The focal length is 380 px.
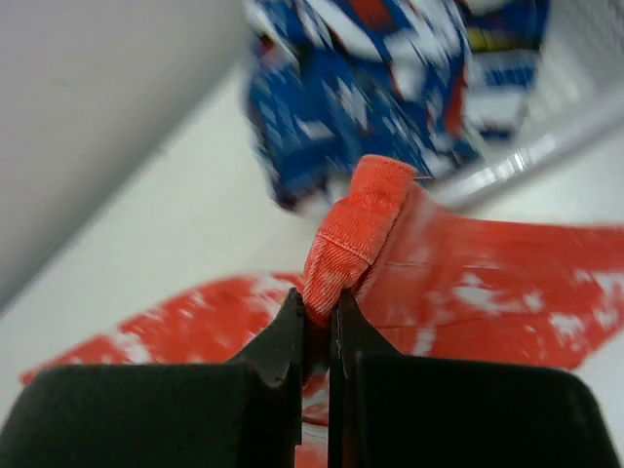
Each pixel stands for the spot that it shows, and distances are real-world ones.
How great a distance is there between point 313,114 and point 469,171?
17.7cm

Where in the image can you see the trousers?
(362, 224)

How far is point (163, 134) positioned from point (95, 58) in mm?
151

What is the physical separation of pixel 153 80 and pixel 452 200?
0.410m

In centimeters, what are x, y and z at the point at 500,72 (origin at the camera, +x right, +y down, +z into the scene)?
(16.7, -15.2, 34.6)

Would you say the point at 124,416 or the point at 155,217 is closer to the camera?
the point at 124,416

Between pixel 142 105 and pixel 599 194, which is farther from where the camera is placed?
pixel 142 105

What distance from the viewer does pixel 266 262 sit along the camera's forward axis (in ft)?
1.566

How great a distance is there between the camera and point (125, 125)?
1.755ft

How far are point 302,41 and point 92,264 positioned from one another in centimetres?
53.2

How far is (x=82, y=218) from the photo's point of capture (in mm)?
643

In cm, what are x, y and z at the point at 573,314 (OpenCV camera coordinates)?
(20.6, 6.2, 30.5)

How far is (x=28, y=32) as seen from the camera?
15.27 inches

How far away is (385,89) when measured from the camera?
312mm

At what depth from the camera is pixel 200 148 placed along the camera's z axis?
53.8 centimetres

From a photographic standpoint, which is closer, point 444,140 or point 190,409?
point 190,409

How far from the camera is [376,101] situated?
30.6 centimetres

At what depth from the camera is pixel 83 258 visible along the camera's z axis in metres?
0.638
